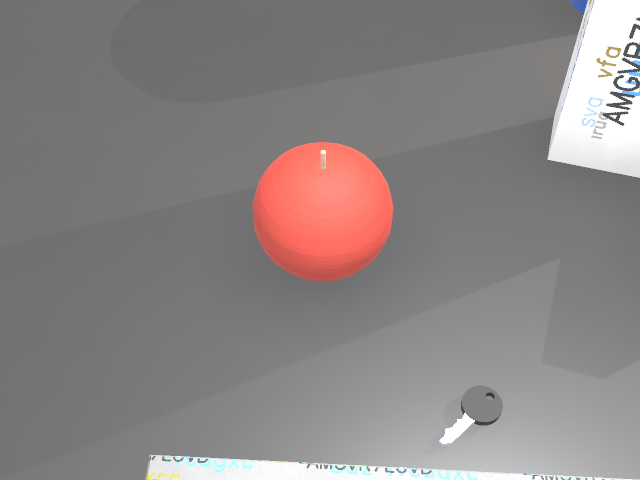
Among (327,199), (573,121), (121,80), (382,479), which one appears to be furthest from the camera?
(121,80)

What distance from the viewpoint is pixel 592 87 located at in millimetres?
451

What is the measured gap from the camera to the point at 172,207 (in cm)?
47.5

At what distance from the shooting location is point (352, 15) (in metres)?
0.579

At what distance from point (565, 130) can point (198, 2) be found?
0.259 m

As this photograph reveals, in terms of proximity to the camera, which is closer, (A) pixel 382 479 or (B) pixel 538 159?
(A) pixel 382 479

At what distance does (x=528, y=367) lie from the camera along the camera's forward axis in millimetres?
415

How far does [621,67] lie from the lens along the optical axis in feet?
1.435

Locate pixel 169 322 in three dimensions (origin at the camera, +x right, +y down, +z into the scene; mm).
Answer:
(-73, 40, 430)

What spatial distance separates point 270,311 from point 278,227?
0.050m

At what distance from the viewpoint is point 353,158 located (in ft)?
1.363

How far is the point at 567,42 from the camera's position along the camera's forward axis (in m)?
0.562

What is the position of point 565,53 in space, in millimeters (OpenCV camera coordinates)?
(155, -117, 556)

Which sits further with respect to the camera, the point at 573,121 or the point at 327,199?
the point at 573,121

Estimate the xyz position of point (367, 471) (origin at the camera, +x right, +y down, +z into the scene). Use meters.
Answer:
(0.017, 0.081, 0.310)

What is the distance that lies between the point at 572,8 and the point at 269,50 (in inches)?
8.02

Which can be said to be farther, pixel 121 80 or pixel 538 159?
pixel 121 80

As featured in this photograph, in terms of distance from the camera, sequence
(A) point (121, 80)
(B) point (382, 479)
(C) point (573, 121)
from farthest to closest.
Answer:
(A) point (121, 80) → (C) point (573, 121) → (B) point (382, 479)

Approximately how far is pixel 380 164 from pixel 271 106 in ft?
0.257

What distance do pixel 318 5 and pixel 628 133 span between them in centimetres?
22.5

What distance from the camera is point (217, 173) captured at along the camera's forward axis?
491mm

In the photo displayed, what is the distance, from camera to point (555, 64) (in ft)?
1.802

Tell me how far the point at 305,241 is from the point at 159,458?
0.128m
